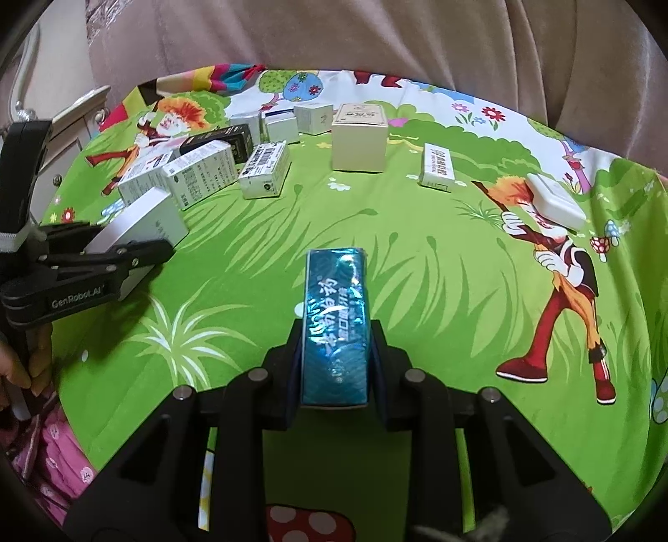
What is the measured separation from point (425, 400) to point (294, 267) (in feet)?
0.39

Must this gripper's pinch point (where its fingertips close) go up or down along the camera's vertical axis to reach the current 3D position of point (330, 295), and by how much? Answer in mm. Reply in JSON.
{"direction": "up", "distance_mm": 22}

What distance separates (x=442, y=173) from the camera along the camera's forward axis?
0.705 ft

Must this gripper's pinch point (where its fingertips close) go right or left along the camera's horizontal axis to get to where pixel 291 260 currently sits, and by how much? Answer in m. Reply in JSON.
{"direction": "left", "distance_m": 0.031}

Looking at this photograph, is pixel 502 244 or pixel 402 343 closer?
pixel 402 343

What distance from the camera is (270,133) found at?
0.28m

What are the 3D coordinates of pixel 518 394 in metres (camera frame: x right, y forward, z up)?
(0.095, 0.096, -0.071)

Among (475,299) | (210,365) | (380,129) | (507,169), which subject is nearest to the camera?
(210,365)

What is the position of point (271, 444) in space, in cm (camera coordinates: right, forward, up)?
(-3.0, 9.2, -8.4)

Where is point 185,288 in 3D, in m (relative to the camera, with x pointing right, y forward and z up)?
(-0.102, 0.151, -0.019)

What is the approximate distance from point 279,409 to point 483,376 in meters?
0.10

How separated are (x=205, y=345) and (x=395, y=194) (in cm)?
18.8

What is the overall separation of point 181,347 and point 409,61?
531mm

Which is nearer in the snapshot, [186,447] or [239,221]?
[186,447]

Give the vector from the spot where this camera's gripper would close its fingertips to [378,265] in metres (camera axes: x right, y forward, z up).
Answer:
(0.024, 0.032, 0.033)

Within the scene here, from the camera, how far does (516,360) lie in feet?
0.36

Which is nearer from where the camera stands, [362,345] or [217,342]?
[362,345]

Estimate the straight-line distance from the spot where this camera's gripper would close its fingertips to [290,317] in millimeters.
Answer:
29

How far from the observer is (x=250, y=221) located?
0.640 ft

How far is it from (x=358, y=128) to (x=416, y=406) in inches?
8.53

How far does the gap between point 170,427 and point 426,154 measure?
0.934 feet

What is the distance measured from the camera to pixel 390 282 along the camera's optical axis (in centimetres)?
15.2

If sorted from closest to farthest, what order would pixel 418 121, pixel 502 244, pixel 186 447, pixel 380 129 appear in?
pixel 186 447 < pixel 502 244 < pixel 380 129 < pixel 418 121

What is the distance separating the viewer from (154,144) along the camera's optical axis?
1.102ft

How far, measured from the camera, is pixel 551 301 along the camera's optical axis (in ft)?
0.44

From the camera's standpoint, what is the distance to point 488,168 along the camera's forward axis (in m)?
0.26

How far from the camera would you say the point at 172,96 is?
1.175 feet
